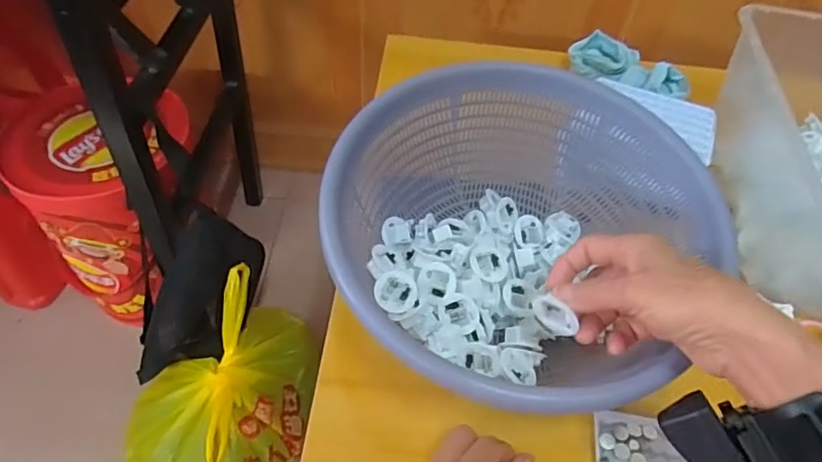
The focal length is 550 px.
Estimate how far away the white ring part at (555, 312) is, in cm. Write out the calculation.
Edges: (534, 299), (576, 333)
Real span ≈ 3.5 cm
Apparent span = √((576 - 534)² + (333 - 299)²) = 54 px
Depth = focal length · real span / apparent span = 550 · 3.5 / 54 = 35.6 cm
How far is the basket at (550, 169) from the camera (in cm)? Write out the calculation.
Edges: (320, 237), (735, 237)
Real span ≈ 32.6 cm
Apparent span = 735 - 320 = 415 px
Depth = focal length · real span / apparent span = 550 · 32.6 / 415 = 43.2 cm
